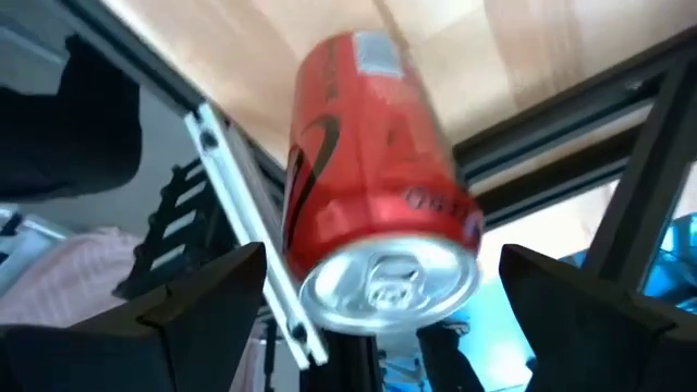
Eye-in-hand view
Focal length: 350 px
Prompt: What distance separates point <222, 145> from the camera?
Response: Close to 184 millimeters.

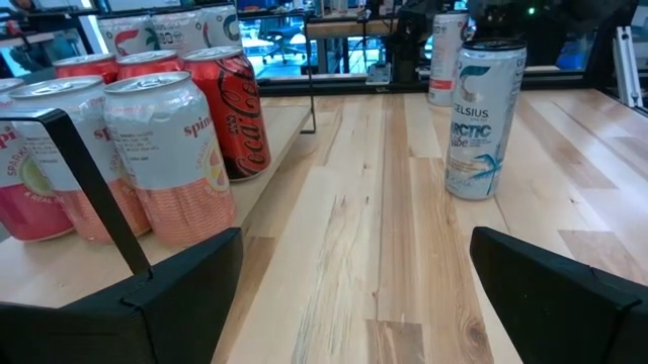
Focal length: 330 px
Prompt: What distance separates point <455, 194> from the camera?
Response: Close to 380 millimeters.

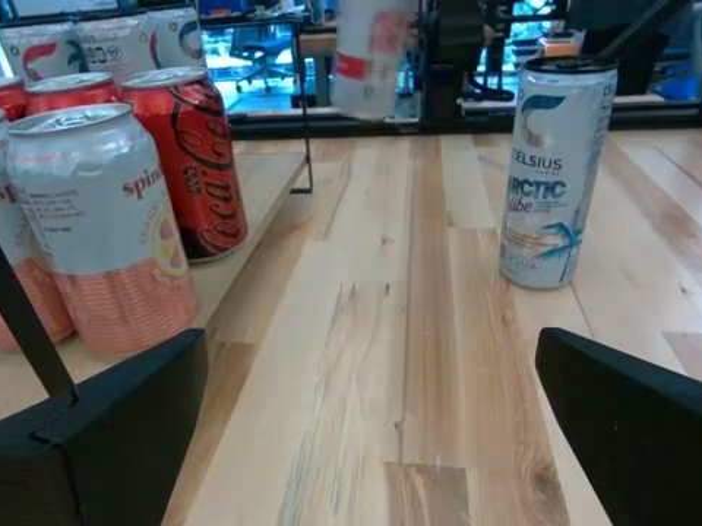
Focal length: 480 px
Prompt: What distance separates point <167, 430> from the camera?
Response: Close to 84 millimeters.

